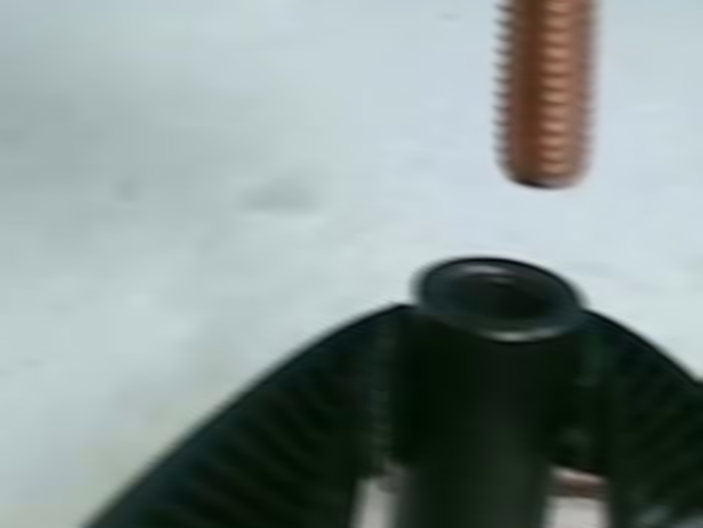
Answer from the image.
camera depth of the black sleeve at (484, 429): 5in.
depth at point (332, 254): 11in.
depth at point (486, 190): 12in.
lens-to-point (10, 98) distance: 13in.
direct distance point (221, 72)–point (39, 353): 5in.
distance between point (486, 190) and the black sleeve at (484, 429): 8in.
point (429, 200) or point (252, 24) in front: Point (429, 200).
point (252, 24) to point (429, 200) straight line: 4in.
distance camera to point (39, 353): 10in.
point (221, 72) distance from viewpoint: 13in.
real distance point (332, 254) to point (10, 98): 4in.
